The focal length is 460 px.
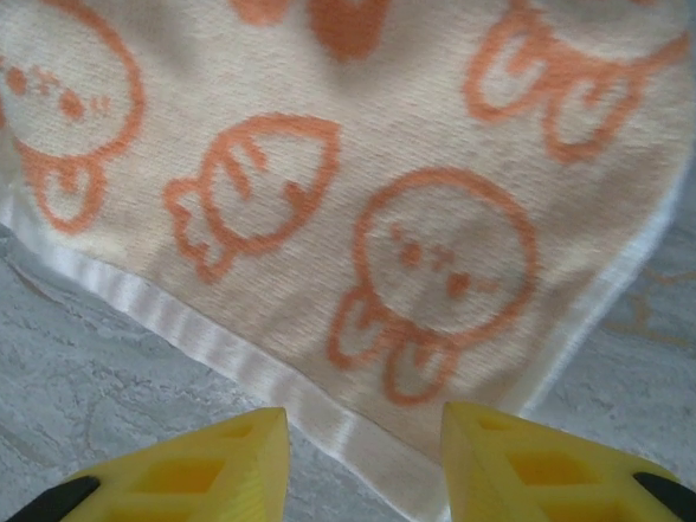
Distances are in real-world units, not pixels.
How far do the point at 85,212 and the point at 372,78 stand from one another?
10.1cm

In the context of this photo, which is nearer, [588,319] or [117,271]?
[588,319]

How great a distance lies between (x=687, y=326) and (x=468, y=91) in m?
0.080

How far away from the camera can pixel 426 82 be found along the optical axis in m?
0.121

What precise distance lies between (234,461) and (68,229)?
0.120 metres

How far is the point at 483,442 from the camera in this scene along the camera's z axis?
2.90 inches

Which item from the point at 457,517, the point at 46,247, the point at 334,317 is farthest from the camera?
the point at 46,247

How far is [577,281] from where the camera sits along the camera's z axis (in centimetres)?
11.7

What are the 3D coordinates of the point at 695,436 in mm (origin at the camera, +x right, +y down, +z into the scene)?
(87, 44, 113)

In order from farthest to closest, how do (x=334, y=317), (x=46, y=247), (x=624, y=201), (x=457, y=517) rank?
1. (x=46, y=247)
2. (x=334, y=317)
3. (x=624, y=201)
4. (x=457, y=517)

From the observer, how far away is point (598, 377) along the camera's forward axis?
11.8 centimetres

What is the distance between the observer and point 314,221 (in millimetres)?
133

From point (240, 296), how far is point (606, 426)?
10.8 centimetres

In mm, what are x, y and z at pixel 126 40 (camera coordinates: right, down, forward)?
(-67, -67, 139)

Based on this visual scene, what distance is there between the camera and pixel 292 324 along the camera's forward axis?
0.454 ft

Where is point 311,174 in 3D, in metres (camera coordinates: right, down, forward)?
(-0.010, -0.025, 0.132)

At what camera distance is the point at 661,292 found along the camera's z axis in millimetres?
112

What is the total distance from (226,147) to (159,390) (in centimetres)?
8.2

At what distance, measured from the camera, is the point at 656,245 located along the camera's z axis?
0.364 ft

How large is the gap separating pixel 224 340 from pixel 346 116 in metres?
0.077

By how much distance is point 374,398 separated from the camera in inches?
5.28

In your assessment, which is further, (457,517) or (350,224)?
(350,224)
